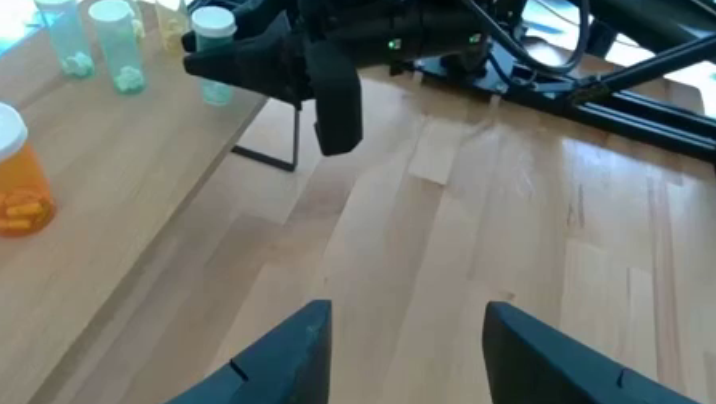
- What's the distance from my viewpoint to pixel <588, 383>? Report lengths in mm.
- ~67 mm
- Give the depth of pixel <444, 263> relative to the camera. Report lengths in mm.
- ~513 mm
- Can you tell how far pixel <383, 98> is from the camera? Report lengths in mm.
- ~680 mm
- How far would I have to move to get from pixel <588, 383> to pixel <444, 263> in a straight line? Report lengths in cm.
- ~45.1 cm
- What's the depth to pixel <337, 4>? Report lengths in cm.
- ~34.1 cm
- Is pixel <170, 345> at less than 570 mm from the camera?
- Yes
